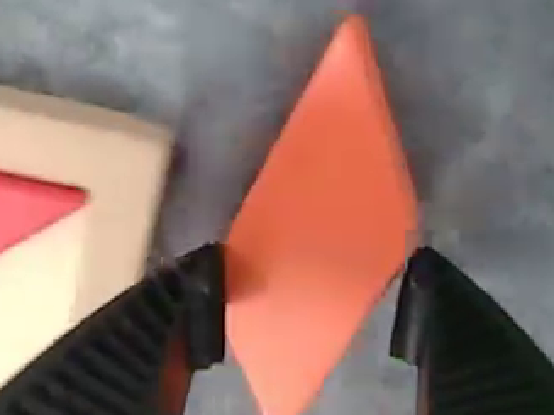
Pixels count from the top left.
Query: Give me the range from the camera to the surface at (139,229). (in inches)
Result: 4.6 inches
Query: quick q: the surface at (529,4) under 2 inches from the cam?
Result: No
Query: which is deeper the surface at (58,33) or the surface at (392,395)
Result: The surface at (392,395)
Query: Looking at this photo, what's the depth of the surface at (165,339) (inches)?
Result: 4.1 inches
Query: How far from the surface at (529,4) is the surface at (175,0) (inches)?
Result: 2.0 inches
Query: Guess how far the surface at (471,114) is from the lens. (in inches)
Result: 4.6 inches
